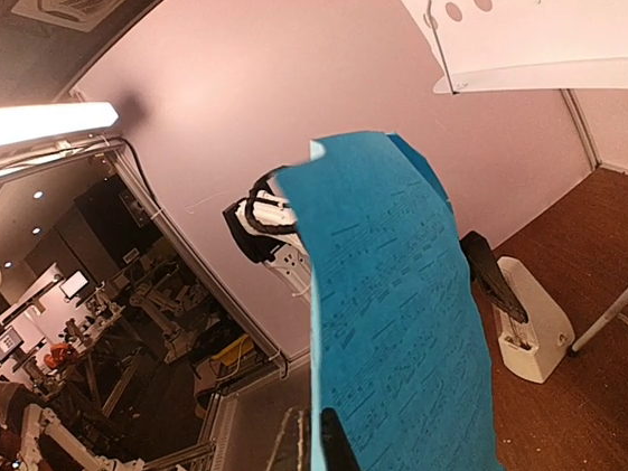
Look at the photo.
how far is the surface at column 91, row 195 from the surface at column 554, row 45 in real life Roughly 39 inches in a straight line.
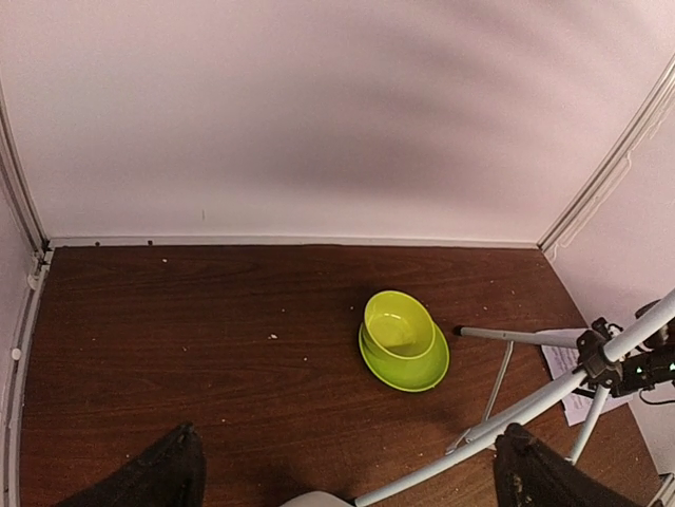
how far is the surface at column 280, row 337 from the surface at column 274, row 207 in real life Roughly 9 inches in a straight line.
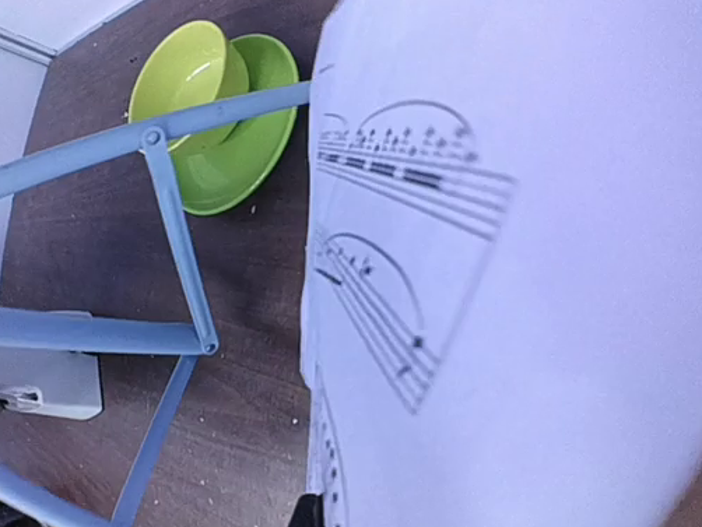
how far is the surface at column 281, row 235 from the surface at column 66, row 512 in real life Roughly 9 inches in a straight line.
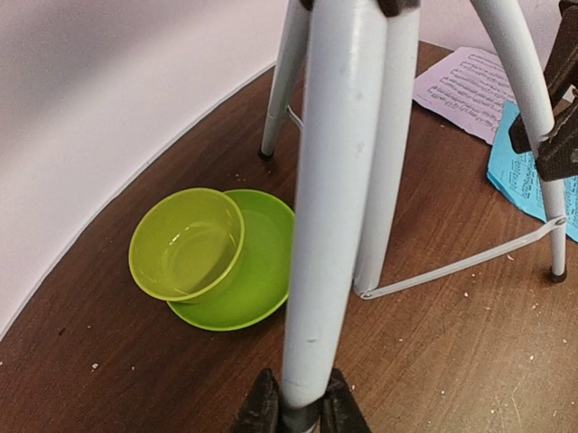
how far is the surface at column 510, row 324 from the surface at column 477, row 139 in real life Roughly 9 inches in a straight line.
